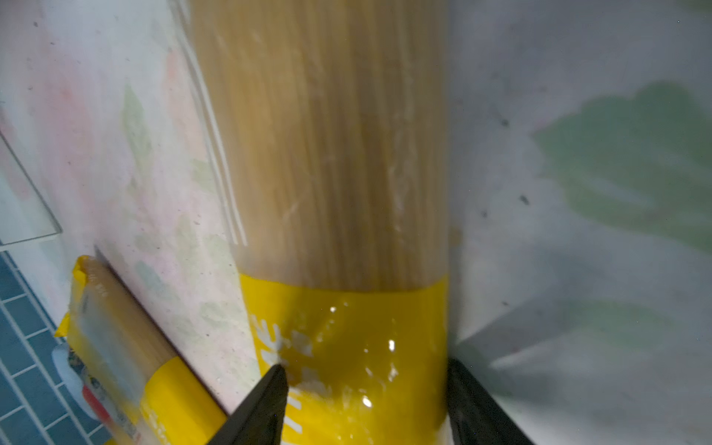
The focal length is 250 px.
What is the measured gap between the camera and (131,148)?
0.526 feet

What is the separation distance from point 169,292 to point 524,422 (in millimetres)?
243

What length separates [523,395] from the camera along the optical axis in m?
0.085

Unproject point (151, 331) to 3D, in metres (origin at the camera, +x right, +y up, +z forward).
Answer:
(-0.197, -0.087, 0.235)

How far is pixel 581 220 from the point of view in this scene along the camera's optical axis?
2.51 inches

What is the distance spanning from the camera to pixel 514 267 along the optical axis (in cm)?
7.4

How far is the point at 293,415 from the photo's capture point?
0.305ft

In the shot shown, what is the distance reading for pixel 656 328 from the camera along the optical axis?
0.063m

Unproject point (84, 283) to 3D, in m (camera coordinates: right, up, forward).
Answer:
(-0.262, -0.044, 0.237)

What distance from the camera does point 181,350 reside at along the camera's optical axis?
0.765ft

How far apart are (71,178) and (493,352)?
1.150ft

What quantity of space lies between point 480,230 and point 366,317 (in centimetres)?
4.2

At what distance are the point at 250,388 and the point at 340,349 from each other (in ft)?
0.498

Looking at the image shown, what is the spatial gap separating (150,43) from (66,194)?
237 mm

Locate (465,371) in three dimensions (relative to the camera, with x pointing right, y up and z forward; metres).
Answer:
(0.036, -0.045, 0.087)

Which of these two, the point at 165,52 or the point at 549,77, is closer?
the point at 549,77

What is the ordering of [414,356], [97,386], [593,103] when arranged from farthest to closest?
[97,386] → [414,356] → [593,103]

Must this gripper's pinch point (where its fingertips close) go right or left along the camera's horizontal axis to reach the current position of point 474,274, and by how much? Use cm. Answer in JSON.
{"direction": "right", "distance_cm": 3.7}

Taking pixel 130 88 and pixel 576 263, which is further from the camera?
pixel 130 88

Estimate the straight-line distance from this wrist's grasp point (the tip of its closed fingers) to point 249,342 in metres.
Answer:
0.103

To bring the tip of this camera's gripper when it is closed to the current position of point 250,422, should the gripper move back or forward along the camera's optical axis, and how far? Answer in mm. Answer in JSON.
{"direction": "back", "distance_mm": 27}

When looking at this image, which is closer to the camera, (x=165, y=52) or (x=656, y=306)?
(x=656, y=306)

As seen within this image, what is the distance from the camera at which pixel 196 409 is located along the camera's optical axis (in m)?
0.215

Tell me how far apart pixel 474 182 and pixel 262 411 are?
0.285ft

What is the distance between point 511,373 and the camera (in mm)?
85

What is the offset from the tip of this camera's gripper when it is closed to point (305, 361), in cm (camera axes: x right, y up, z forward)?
(-1.8, 1.0, -1.0)

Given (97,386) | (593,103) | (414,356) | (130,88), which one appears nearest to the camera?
(593,103)
